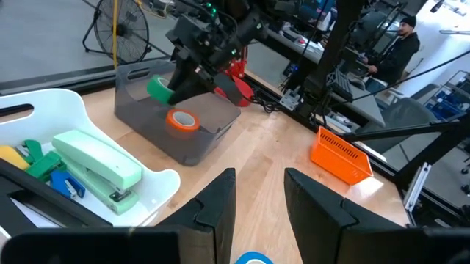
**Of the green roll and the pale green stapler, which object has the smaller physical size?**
the green roll

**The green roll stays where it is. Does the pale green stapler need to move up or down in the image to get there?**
up

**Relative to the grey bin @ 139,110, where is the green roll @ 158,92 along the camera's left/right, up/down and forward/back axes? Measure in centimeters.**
2 centimeters to the right, 3 centimeters up, 2 centimeters forward

